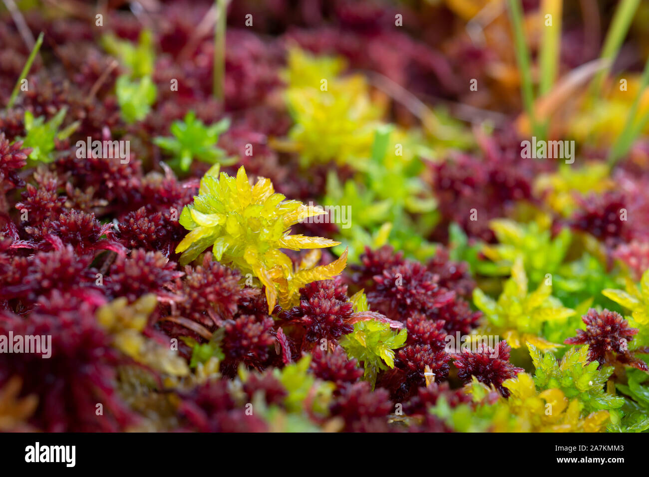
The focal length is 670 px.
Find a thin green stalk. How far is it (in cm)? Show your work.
Location: (25, 71)
Endpoints: (6, 110), (42, 32)
Span in the image = √((42 - 6)² + (110 - 32)²) = 86 px
Actual span ≈ 2.4 cm
Depth = focal length · actual span / span in the image = 670 · 2.4 / 86 = 18.7 cm
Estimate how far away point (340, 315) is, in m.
0.158
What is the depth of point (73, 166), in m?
0.179
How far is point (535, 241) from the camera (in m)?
0.200
